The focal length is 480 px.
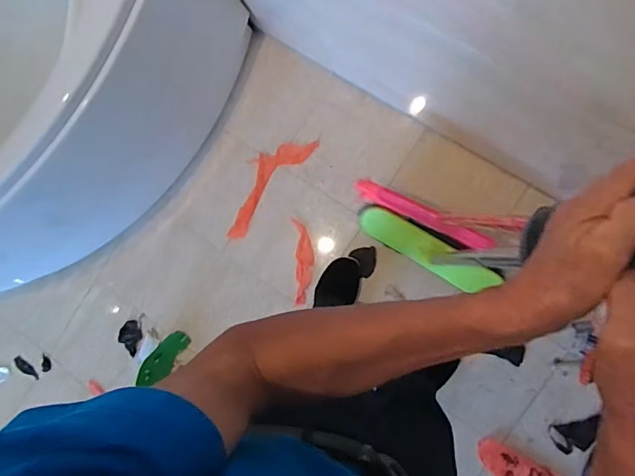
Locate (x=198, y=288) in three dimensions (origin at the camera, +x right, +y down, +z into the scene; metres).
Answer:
(-0.338, 0.142, 1.367)

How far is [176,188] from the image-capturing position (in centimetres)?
142.6

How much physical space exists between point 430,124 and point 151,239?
0.850 metres

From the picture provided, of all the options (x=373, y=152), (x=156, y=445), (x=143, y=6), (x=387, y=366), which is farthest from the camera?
(x=373, y=152)

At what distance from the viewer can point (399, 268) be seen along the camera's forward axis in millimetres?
1278

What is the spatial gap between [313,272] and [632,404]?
1.084m

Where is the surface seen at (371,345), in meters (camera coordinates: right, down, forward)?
(0.038, 0.075, 0.336)

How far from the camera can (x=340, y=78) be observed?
4.524ft

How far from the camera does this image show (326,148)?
4.460 feet

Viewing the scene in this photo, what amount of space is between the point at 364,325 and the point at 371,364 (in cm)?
2.8

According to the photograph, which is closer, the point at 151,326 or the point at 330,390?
the point at 330,390

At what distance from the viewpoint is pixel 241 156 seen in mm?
1390

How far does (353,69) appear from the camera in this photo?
4.242 feet

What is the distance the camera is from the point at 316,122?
1364 millimetres

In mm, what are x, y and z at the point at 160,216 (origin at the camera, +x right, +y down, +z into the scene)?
(-463, -64, 1419)

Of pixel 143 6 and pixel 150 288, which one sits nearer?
pixel 143 6

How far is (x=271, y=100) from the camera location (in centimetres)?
138.3

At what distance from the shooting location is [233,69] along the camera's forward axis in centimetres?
135.2

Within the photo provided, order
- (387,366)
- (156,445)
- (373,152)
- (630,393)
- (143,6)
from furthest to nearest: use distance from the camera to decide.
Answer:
(373,152)
(143,6)
(387,366)
(630,393)
(156,445)

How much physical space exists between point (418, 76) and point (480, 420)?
83.6cm

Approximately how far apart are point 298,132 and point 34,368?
38.58 inches

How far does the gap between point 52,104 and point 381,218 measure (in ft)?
2.382

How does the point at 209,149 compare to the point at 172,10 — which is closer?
the point at 172,10
